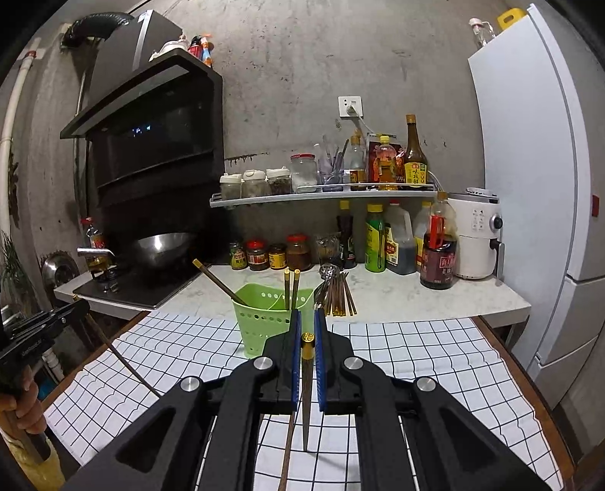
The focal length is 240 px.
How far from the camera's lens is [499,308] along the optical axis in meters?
0.474

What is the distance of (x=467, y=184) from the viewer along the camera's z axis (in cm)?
76.7

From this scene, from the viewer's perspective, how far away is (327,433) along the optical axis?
0.826ft

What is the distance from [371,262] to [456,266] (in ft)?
1.033

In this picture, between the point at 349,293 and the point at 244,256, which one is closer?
the point at 349,293

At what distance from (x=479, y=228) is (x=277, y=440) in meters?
0.776

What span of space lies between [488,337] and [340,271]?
0.554 metres

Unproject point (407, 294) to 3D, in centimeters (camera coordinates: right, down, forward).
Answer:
(31.1, 14.3, 63.9)

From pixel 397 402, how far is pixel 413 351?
1.366 ft

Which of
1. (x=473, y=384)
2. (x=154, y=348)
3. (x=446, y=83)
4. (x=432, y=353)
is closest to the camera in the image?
(x=473, y=384)

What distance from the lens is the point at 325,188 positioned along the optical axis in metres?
0.768

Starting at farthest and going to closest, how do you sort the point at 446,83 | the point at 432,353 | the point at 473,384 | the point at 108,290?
the point at 108,290
the point at 446,83
the point at 432,353
the point at 473,384

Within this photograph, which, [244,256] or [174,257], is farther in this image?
[244,256]

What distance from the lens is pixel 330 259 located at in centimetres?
86.5

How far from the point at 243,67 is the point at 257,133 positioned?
33.6 centimetres

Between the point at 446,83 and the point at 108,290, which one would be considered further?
the point at 108,290

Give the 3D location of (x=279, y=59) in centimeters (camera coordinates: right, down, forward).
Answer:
(-9.8, -77.1, 74.3)

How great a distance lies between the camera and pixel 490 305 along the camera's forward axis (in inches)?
19.62

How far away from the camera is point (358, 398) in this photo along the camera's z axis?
0.062 m

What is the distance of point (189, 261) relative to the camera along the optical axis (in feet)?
2.958

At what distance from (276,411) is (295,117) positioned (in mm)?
929

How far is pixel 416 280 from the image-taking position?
718 millimetres

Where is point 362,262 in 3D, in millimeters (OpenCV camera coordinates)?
(238, 65, 908)
